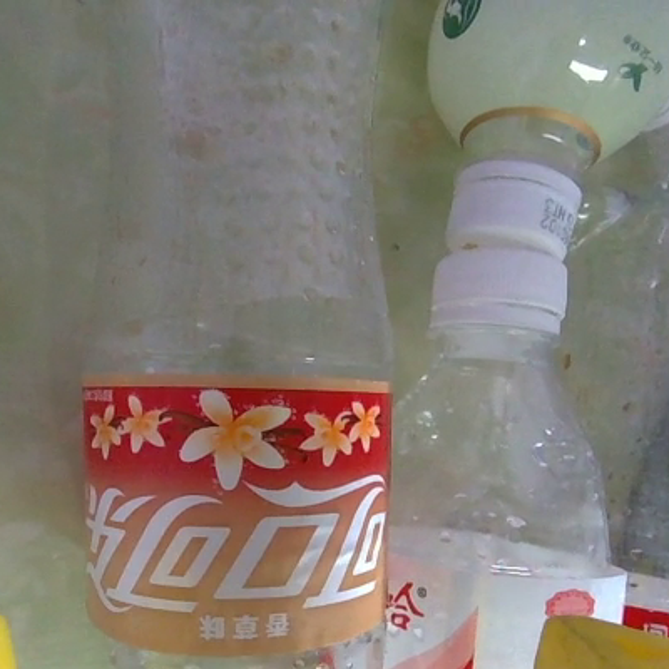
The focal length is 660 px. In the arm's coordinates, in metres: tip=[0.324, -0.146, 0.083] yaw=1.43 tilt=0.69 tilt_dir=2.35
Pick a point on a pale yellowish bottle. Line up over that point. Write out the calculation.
Pale yellowish bottle: pixel (567, 59)
Going straight down, the gripper lands at: (145, 530)
Error right in the picture ≈ 0.083 m
Error up in the picture ≈ 0.110 m
Picture right, in the arm's axes = (cos(yaw), sin(yaw)) = (cos(1.43), sin(1.43)) = (0.140, 0.990)
Picture up, in the arm's axes = (-sin(yaw), cos(yaw)) = (-0.990, 0.140)
Move = error right × picture right + error up × picture up = 0.083 × (0.140, 0.990) + 0.110 × (-0.990, 0.140) = (-0.097, 0.098) m
Target = tip + move = (0.324, -0.146) + (-0.097, 0.098) = (0.227, -0.048) m
Distance to move = √((-0.097)² + 0.098²) = 0.138 m
Lined up before moving (within 0.02 m)? 0.138 ≥ 0.02, so no
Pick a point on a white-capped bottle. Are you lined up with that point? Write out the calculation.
White-capped bottle: pixel (492, 552)
Going straight down, the gripper lands at: (145, 530)
Error right in the picture ≈ 0.061 m
Error up in the picture ≈ -0.001 m
Picture right, in the arm's axes = (cos(yaw), sin(yaw)) = (cos(1.43), sin(1.43)) = (0.140, 0.990)
Picture up, in the arm's axes = (-sin(yaw), cos(yaw)) = (-0.990, 0.140)
Move = error right × picture right + error up × picture up = 0.061 × (0.140, 0.990) + (-0.001) × (-0.990, 0.140) = (0.010, 0.060) m
Target = tip + move = (0.324, -0.146) + (0.010, 0.060) = (0.334, -0.086) m
Distance to move = √(0.010² + 0.060²) = 0.061 m
Lined up (within 0.02 m)? 0.061 ≥ 0.02, so no
